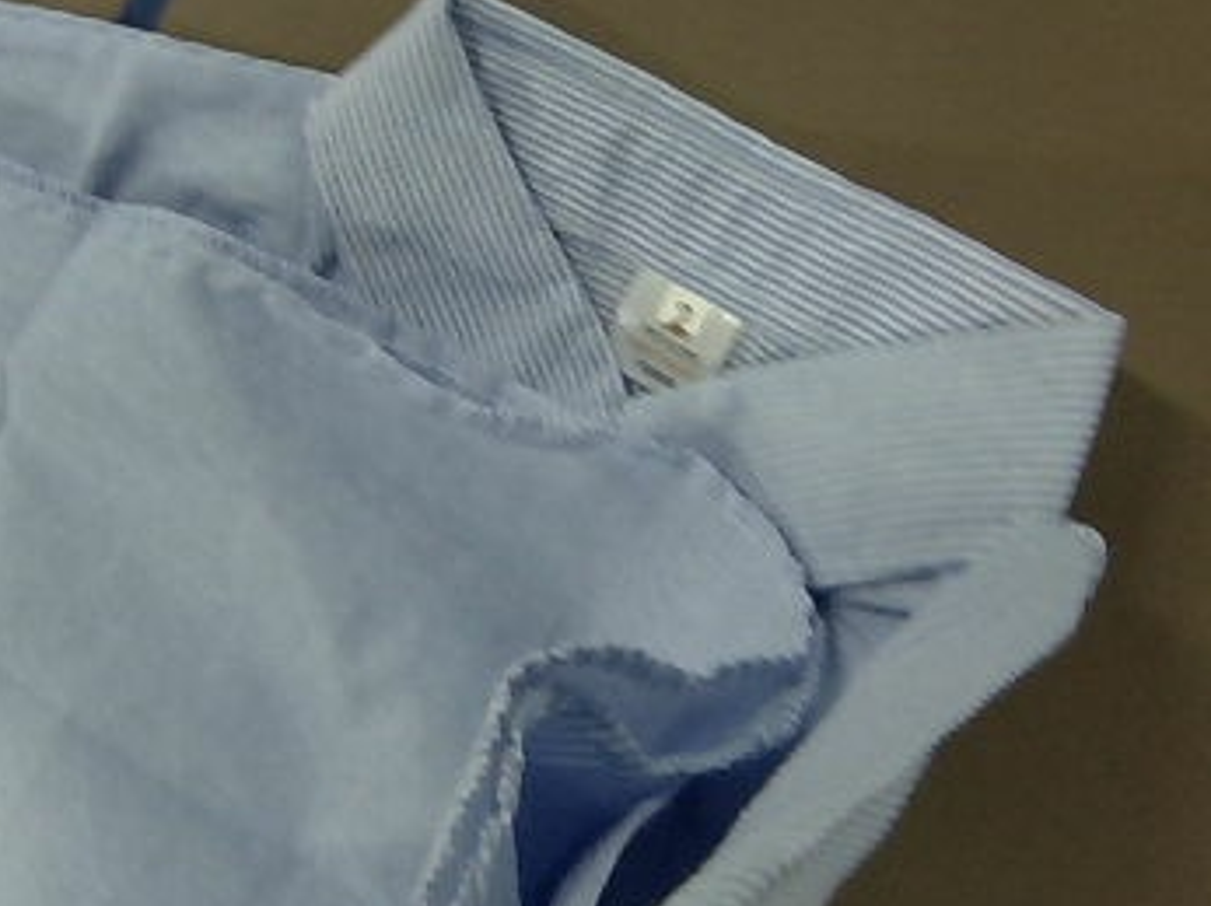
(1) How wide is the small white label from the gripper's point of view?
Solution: 2.5 cm
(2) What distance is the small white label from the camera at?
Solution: 35.3 cm
